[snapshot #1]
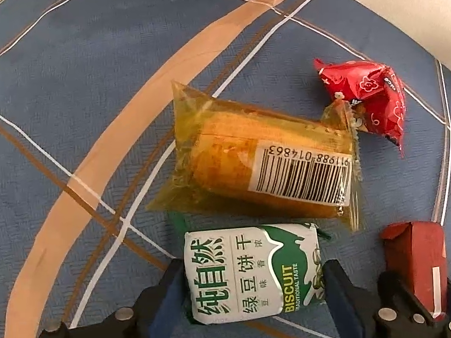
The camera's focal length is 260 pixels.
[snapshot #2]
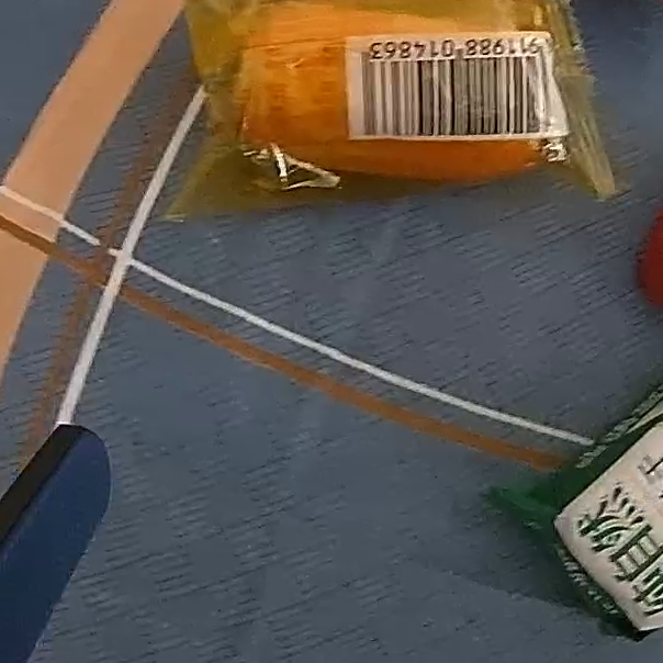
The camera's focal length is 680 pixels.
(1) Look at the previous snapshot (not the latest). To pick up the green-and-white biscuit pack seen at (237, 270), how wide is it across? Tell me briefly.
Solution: The green-and-white biscuit pack seen at (237, 270) is roughly 0.040 m across.
